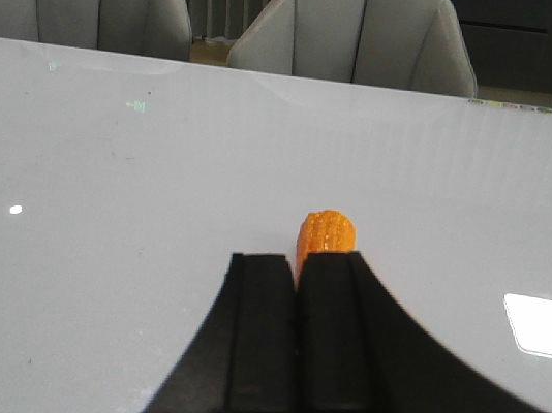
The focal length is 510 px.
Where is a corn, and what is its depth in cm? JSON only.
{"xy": [327, 231], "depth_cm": 39.2}
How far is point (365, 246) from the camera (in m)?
0.453
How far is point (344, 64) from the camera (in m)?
1.047
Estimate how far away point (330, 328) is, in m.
0.090
